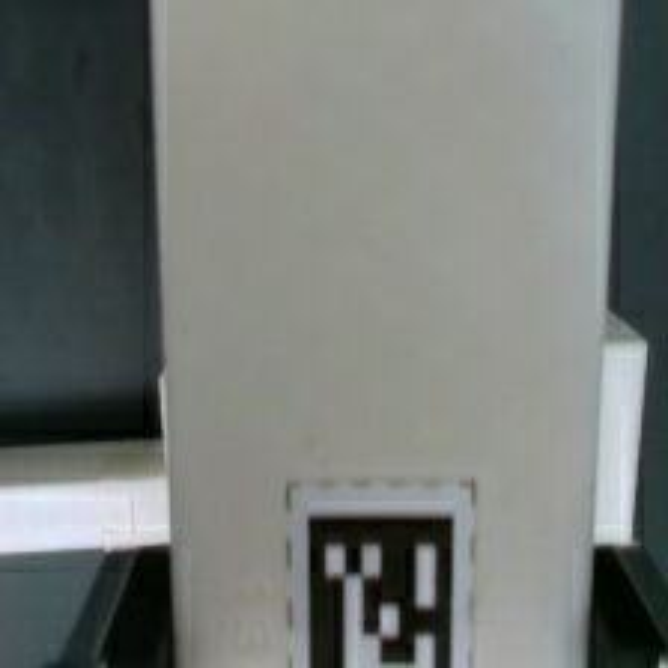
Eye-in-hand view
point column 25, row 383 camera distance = 25.4 cm
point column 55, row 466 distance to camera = 24.6 cm
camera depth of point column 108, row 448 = 25.5 cm
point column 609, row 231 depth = 24.7 cm
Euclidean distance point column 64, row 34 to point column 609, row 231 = 28.1 cm
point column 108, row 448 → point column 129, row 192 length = 7.9 cm
